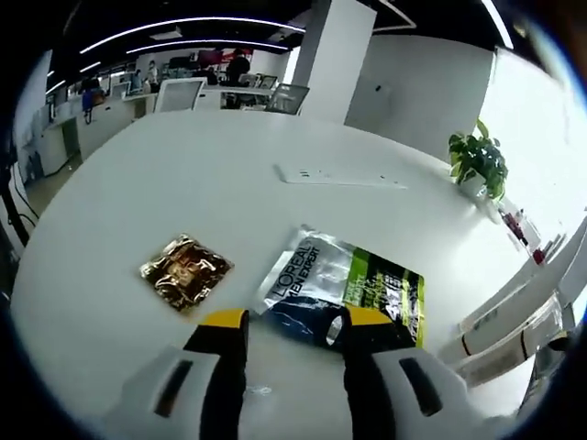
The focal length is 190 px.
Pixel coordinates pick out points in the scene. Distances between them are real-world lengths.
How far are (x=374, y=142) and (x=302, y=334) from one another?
0.798 metres

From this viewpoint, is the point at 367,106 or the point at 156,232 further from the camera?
the point at 367,106

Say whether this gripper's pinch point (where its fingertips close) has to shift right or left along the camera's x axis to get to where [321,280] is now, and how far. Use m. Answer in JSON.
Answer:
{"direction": "right", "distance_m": 0.024}

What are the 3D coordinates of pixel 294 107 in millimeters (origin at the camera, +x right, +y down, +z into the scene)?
(-22, -1108, 1682)

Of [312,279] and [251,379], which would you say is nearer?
[251,379]

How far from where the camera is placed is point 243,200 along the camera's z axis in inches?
8.89

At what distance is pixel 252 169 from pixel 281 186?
62 millimetres

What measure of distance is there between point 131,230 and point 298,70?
9.897 feet

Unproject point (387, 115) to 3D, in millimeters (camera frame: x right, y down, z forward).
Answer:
(1411, -1641, 2464)

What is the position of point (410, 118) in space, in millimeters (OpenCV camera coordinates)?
(1604, -1437, 2123)

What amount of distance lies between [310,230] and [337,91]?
107.87 inches

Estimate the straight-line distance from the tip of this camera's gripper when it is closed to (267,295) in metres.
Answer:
0.028

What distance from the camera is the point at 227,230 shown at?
0.183m

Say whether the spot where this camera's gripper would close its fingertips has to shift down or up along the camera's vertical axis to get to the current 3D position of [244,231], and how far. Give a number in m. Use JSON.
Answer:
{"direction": "up", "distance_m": 0.039}

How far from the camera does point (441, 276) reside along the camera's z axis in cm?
19.6

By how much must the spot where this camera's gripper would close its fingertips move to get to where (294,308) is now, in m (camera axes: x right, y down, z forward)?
(0.001, 0.016, 0.011)

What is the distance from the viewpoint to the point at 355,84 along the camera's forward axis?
7.158 ft

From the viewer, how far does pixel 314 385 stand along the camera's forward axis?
92 millimetres

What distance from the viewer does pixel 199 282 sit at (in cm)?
13.3

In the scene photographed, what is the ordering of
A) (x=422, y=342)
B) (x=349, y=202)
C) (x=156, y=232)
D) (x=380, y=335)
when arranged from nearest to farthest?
(x=380, y=335) < (x=422, y=342) < (x=156, y=232) < (x=349, y=202)

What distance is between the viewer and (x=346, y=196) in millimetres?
288

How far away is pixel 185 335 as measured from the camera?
0.323ft

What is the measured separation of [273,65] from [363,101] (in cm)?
330.4

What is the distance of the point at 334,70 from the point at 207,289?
2.822 meters

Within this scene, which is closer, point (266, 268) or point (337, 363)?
point (337, 363)

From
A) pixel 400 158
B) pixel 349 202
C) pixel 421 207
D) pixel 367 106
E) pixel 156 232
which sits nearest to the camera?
pixel 156 232

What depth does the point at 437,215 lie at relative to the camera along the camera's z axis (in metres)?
0.334
